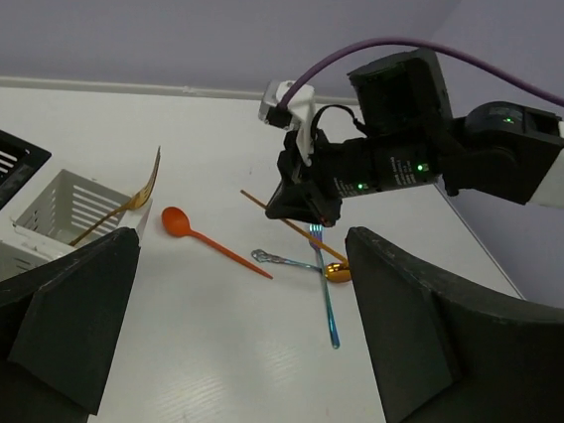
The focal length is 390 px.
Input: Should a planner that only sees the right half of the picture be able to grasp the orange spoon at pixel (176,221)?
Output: no
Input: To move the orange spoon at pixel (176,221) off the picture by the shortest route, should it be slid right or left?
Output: left
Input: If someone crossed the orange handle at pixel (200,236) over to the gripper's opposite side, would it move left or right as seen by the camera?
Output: right
